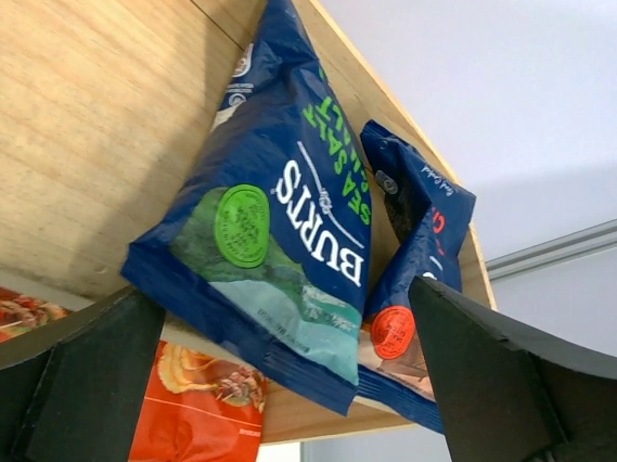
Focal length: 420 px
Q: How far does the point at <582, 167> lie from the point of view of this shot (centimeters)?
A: 56
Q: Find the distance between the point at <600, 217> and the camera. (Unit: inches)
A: 26
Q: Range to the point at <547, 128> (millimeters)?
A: 501
